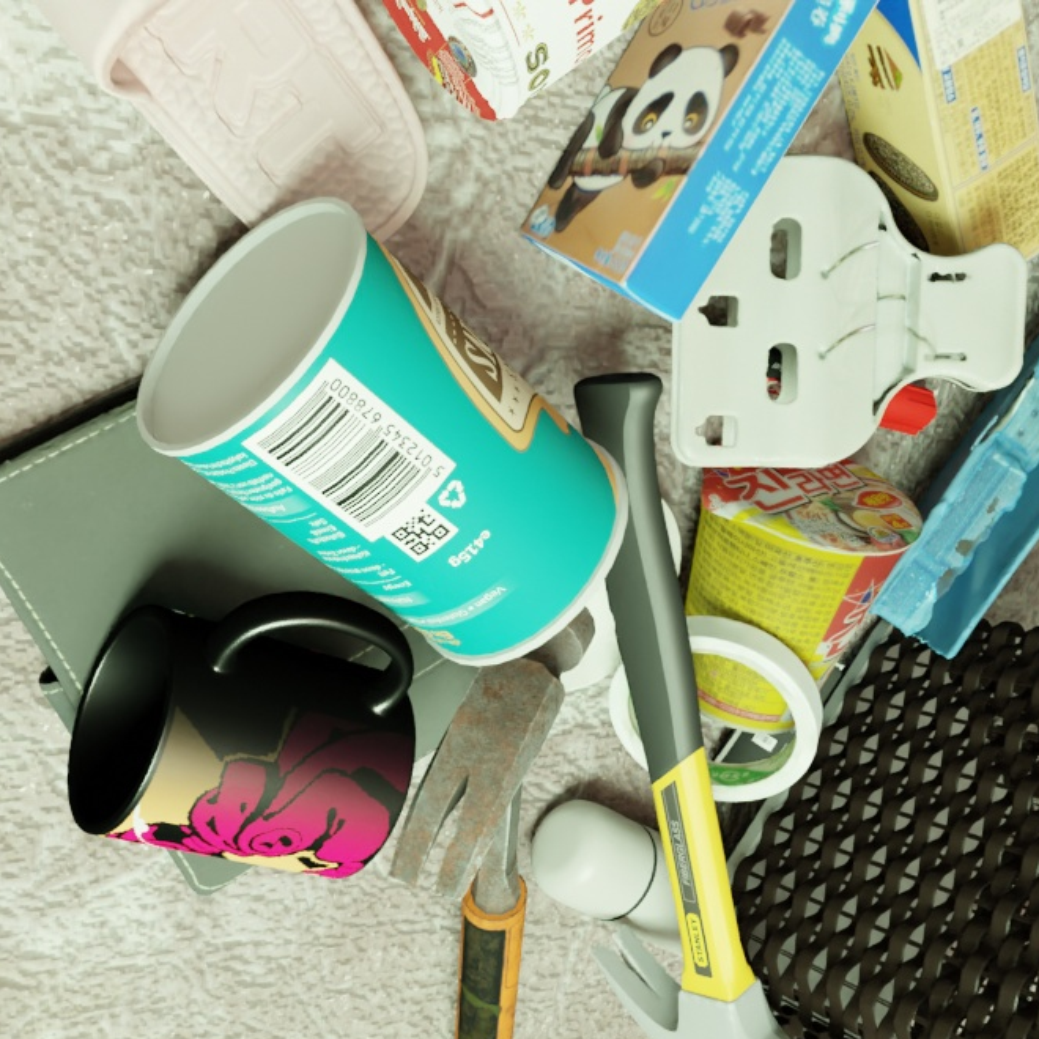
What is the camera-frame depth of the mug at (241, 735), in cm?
52.2
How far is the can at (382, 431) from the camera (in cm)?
50.5
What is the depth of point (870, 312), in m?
0.55
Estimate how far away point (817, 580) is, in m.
0.61
